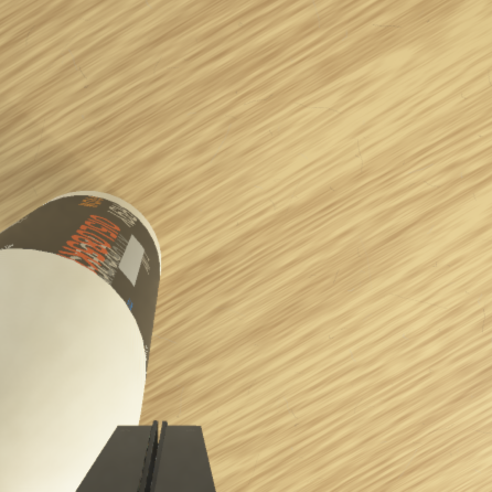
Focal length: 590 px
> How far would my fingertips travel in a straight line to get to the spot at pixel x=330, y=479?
I'd put it at 225 mm.
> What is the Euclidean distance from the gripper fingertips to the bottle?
About 35 mm.
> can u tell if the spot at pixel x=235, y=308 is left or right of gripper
Right!
